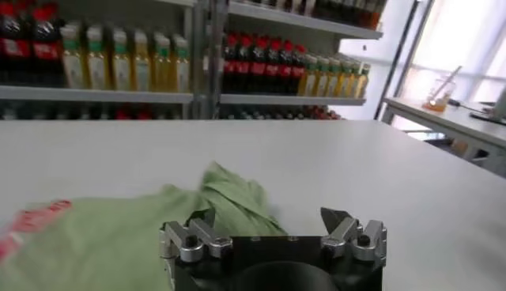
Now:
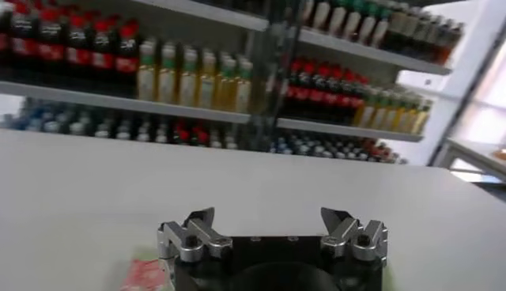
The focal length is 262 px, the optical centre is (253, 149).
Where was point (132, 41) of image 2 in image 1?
[49, 25]
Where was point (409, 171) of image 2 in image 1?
[342, 125]
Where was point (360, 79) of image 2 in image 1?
[299, 49]
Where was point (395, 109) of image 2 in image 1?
[336, 75]
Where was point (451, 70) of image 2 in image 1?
[382, 34]
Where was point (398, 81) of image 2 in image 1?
[340, 51]
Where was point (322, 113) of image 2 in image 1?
[267, 85]
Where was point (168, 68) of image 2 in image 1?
[96, 52]
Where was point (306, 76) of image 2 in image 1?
[244, 49]
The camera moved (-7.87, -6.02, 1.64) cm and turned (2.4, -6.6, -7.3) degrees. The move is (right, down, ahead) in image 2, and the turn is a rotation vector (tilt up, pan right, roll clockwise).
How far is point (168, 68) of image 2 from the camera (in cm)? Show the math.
Same point in image 1: (96, 52)
Lens distortion: small
With the camera's turn undone = (96, 52) rotated by (-2.4, 6.6, 7.3) degrees = (148, 53)
Shift in x = 148 − 168 = -20 px
Pixels from centre = 148 − 253 = -105 px
Depth = (focal length × move right − pixels from centre × move ahead) ÷ shift = (262 × (-7.87) − (-105) × 1.64) ÷ (-20) = (-2061.94 − (-172.2)) ÷ (-20) = -1889.74 ÷ (-20) = 94.5 cm
